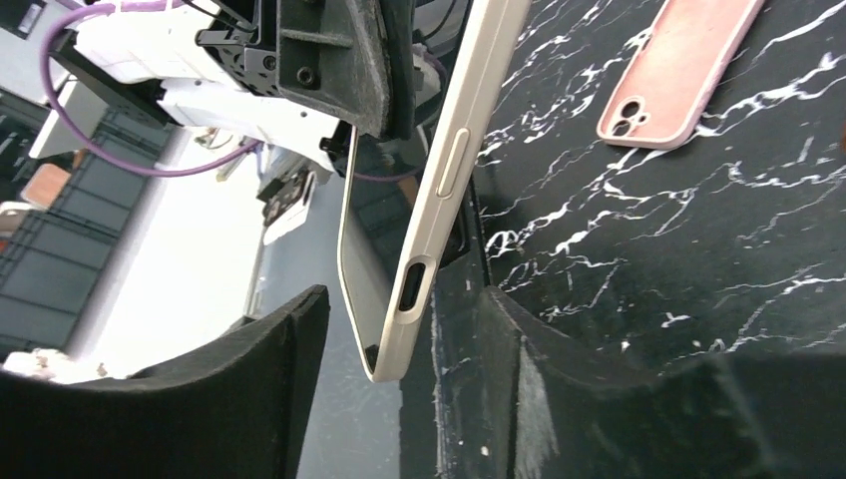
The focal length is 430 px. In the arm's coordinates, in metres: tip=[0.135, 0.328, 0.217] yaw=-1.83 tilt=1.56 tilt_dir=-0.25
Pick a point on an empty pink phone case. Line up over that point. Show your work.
Empty pink phone case: pixel (678, 70)
Where the gripper would land: (401, 295)
Error right in the picture ≈ 0.116 m
Error up in the picture ≈ 0.238 m
Picture right, in the arm's axes = (cos(yaw), sin(yaw)) = (cos(-1.83), sin(-1.83)) = (-0.256, -0.967)
Picture up, in the arm's axes = (-sin(yaw), cos(yaw)) = (0.967, -0.256)
Move = error right × picture right + error up × picture up = 0.116 × (-0.256, -0.967) + 0.238 × (0.967, -0.256) = (0.200, -0.173) m
Target = tip + move = (0.135, 0.328) + (0.200, -0.173) = (0.335, 0.155) m
Distance to move = √(0.200² + (-0.173)²) = 0.264 m
Lined up already (within 0.02 m)? 0.264 ≥ 0.02, so no
